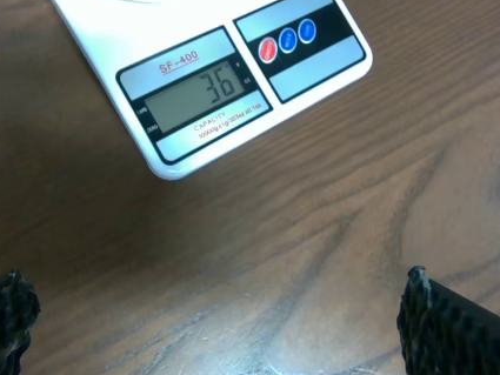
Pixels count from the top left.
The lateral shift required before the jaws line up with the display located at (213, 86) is 3 mm to the left.
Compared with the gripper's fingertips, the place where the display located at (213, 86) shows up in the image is higher.
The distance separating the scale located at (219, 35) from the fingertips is 155 mm.
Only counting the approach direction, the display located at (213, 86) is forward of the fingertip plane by 131 mm.
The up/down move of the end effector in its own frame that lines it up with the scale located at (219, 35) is 43 mm up.
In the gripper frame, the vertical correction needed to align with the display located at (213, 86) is 19 mm up.
